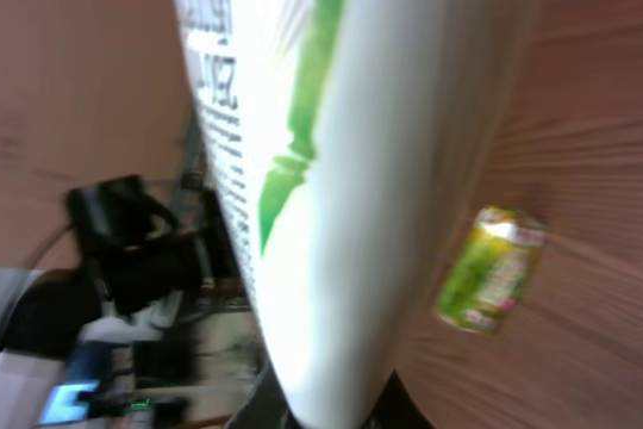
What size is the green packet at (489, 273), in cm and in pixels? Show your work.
Real size ~ 13.3 cm
Endpoints: (464, 328), (519, 212)
Size in pixels = sqrt((519 - 464)**2 + (328 - 212)**2) = 128 px
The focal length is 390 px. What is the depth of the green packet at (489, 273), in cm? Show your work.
Distance from the camera = focal length * real size / size in pixels = 390 * 13.3 / 128 = 40.5 cm
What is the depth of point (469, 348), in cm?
44.1
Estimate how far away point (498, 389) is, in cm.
40.2
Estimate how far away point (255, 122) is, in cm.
6.1
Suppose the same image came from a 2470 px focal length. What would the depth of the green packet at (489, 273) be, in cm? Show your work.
Distance from the camera = focal length * real size / size in pixels = 2470 * 13.3 / 128 = 256.6 cm
